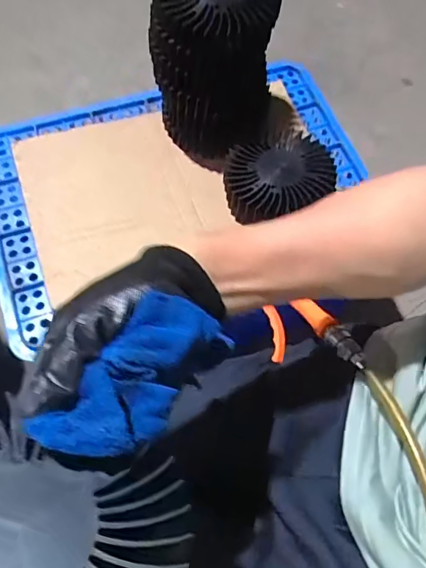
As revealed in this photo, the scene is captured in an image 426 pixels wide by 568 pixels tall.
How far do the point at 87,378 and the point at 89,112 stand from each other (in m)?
0.631

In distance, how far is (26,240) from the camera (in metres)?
0.685

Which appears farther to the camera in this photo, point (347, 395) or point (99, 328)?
point (347, 395)

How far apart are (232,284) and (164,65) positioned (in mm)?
436

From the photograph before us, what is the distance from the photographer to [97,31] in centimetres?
126.5

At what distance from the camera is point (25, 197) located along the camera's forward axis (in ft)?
2.338

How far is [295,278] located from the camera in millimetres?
334

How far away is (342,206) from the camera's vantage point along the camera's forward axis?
351 mm

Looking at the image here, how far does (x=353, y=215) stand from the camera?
0.345 meters

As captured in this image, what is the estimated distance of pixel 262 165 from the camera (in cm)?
68.5

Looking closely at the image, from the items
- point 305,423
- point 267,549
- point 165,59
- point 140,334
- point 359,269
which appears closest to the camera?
point 140,334

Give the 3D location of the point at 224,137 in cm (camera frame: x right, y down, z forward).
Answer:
(1.7, -21.9, 73.1)

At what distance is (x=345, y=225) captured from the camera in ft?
1.113

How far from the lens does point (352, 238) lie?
335mm

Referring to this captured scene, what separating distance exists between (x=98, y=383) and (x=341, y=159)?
2.049ft

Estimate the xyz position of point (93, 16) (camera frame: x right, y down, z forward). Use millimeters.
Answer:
(-300, -669, 1236)

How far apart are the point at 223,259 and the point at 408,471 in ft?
0.792

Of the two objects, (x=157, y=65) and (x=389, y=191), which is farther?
(x=157, y=65)

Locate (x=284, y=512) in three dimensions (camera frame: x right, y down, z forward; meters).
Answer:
(0.061, 0.197, 0.402)

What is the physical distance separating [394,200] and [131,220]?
0.443 meters

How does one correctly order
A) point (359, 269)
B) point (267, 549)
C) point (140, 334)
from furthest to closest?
point (267, 549) > point (359, 269) > point (140, 334)

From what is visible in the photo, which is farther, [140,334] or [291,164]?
[291,164]

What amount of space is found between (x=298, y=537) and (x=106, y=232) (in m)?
0.478
